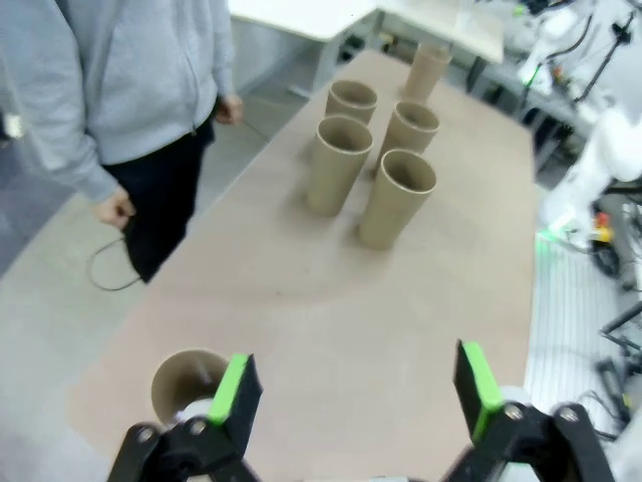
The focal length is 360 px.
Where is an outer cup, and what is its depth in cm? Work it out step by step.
Position in the image: (402, 201)
Edge pixels: (371, 192), (417, 209)
Span in the image = √((417 − 371)² + (209 − 192)²) = 49 px
Real span ≈ 7.1 cm
Depth = focal length × real span ÷ span in the image = 360 × 7.1 ÷ 49 = 52.2 cm
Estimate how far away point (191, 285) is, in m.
0.505
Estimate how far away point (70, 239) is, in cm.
142.9
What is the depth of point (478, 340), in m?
0.549
